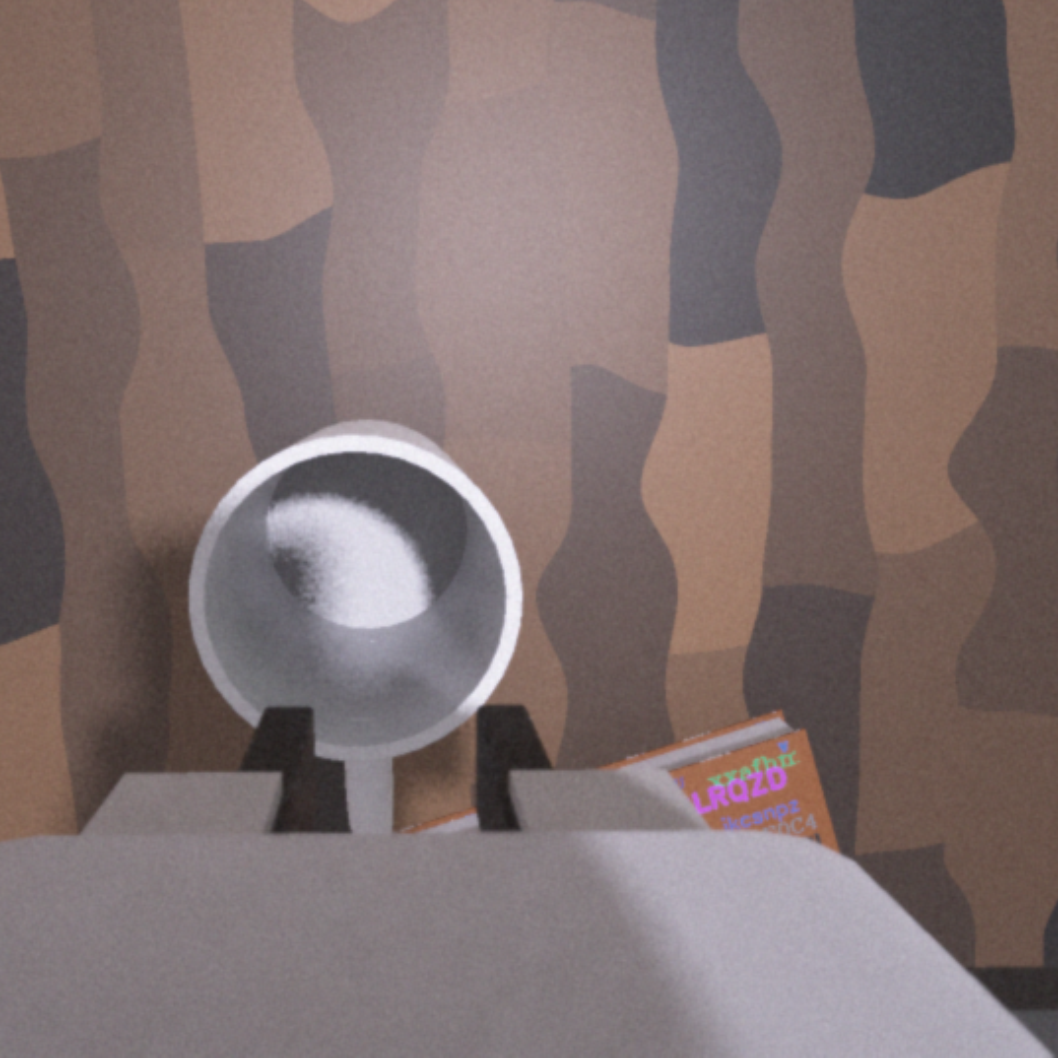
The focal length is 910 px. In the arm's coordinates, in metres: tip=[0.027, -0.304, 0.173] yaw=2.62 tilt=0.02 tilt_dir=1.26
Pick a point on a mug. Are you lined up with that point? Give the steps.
Mug: pixel (357, 597)
Where the gripper would land: (392, 570)
Error right in the image ≈ -0.010 m
Error up in the image ≈ -0.008 m
Image right, in the arm's axes = (cos(yaw), sin(yaw)) = (cos(2.62), sin(2.62)) = (-0.867, 0.498)
Image up, in the arm's axes = (-sin(yaw), cos(yaw)) = (-0.498, -0.867)
Move = error right × image right + error up × image up = -0.010 × (-0.867, 0.498) + (-0.008) × (-0.498, -0.867) = (0.013, 0.002) m
Goal = tip + move = (0.027, -0.304) + (0.013, 0.002) = (0.040, -0.302) m
Length of the move = √(0.013² + 0.002²) = 0.013 m
Lined up (within 0.02 m)? 0.013 < 0.02, so yes
